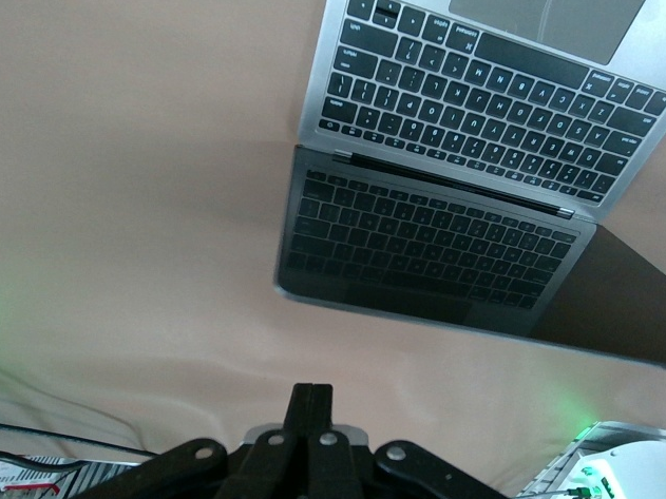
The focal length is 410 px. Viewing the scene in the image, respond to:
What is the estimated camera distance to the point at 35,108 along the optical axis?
32.1 centimetres

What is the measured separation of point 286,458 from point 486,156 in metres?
0.311

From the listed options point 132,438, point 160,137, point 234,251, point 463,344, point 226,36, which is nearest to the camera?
point 226,36

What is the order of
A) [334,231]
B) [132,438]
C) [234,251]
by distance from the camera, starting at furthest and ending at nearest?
[132,438] > [234,251] > [334,231]

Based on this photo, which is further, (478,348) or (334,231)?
(478,348)

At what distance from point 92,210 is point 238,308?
166 mm

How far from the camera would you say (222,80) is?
31.5cm

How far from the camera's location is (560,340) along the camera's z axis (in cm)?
19.2

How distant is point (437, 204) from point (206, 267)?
232mm

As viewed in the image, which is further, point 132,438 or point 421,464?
point 132,438

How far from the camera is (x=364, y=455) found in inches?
4.59

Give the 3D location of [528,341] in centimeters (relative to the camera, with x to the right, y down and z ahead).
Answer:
(9.0, 4.2, 18.6)

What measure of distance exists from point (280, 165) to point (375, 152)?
0.268 ft

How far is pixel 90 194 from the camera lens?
1.185 ft

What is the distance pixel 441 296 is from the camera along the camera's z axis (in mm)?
198

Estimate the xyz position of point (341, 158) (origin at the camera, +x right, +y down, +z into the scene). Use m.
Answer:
(0.007, -0.076, 0.346)

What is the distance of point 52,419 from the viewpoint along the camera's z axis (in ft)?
1.732

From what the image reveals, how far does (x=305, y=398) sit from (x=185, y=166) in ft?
0.875

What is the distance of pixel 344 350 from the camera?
0.477 meters

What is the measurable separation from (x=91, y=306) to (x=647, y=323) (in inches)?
18.84

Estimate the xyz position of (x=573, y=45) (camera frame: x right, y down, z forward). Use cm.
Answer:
(18.0, -15.3, 30.3)

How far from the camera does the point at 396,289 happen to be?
7.60 inches

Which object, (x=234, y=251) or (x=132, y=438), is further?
(x=132, y=438)
